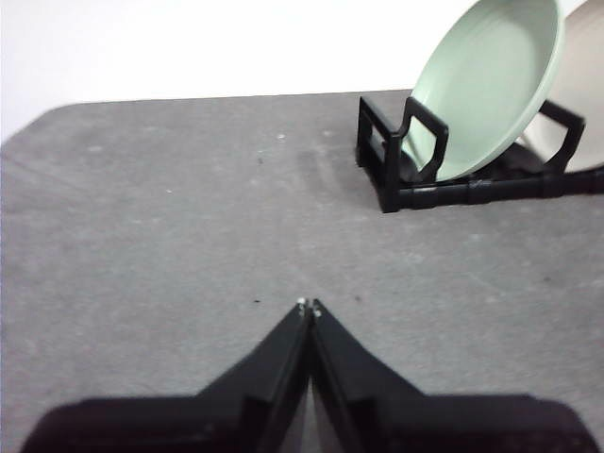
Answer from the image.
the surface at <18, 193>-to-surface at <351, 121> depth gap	18.4 centimeters.
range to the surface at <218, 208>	42.4 centimeters.
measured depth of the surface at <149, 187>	46.2 centimeters.
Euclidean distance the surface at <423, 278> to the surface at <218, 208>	20.9 centimeters.
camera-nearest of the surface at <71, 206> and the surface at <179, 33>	The surface at <71, 206>.
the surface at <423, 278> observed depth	32.9 centimeters.
